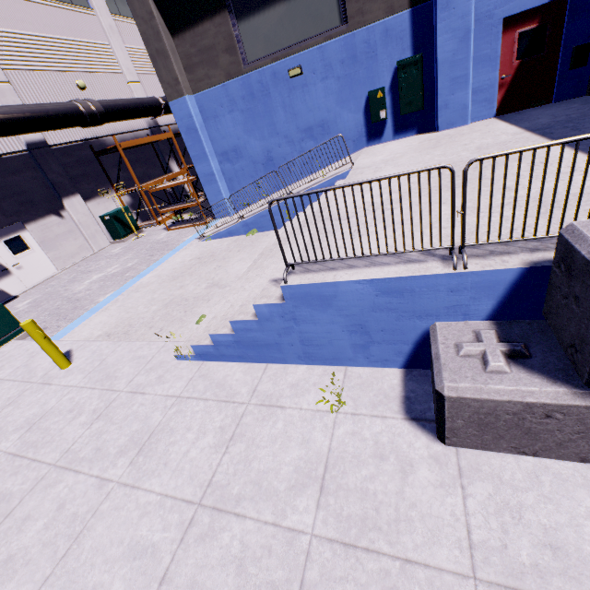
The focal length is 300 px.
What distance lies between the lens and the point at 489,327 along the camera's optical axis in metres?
2.98

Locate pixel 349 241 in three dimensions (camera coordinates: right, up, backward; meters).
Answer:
(0.79, 0.77, -4.27)

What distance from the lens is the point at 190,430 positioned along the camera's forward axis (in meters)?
3.93

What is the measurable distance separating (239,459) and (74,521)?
76.1 inches

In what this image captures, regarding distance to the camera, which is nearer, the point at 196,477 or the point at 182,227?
the point at 196,477

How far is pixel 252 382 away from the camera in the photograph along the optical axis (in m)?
4.39

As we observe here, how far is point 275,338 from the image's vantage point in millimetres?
4273

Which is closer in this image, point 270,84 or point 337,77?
point 337,77

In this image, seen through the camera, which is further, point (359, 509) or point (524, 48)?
point (524, 48)

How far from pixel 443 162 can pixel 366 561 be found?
716 cm

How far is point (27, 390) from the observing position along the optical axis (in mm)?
5816

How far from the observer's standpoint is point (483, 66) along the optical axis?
904cm

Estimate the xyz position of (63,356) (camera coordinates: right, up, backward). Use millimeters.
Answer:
(-4777, -1263, -6078)

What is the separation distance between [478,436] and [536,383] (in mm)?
738

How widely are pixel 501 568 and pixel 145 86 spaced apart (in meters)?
25.9

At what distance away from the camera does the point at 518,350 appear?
262 cm

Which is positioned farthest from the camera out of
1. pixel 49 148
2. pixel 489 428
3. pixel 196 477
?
pixel 49 148

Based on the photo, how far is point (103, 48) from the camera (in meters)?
16.8

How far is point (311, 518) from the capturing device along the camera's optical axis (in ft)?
8.93

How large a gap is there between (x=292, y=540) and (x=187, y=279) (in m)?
7.45

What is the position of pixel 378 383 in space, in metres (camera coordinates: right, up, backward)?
(1.07, -1.13, -3.79)

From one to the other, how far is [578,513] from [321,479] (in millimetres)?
2060

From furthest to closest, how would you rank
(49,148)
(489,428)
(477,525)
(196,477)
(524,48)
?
(49,148)
(524,48)
(196,477)
(489,428)
(477,525)
